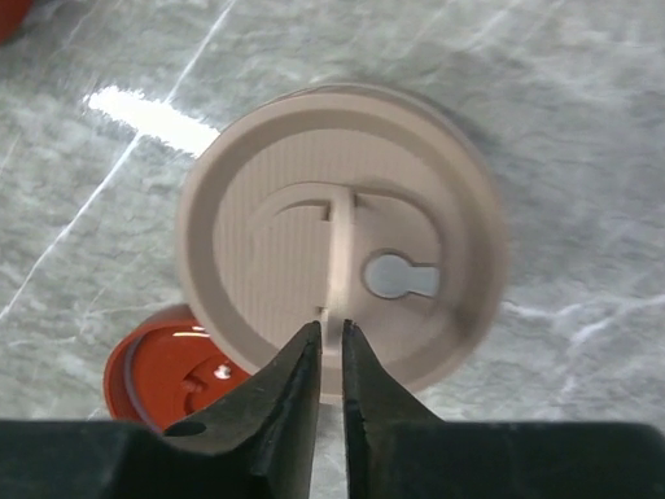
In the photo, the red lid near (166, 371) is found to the left of the gripper.
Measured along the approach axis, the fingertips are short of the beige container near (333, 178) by 2.0 inches.
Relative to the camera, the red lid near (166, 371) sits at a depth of 10.9 inches.
